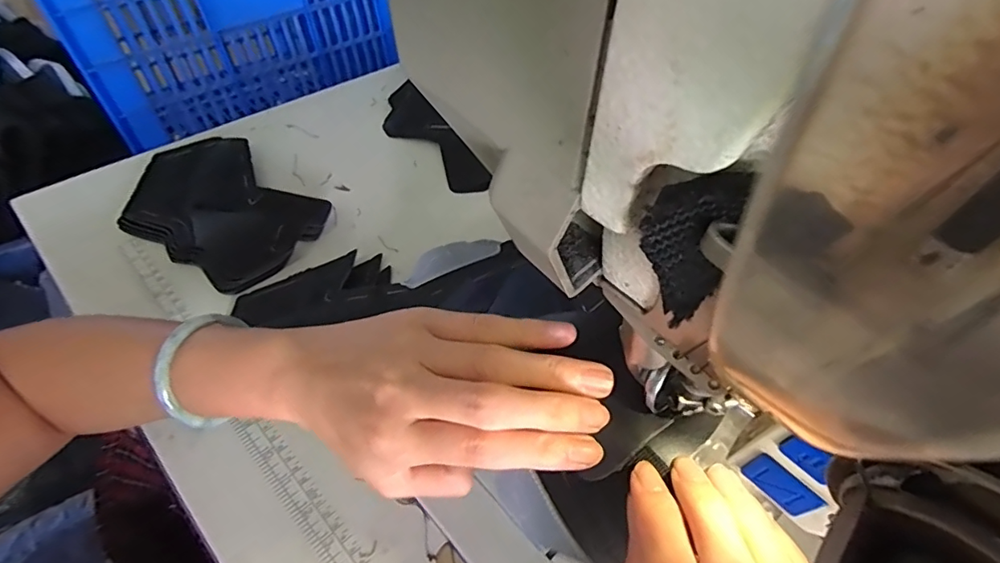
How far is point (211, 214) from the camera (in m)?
0.49
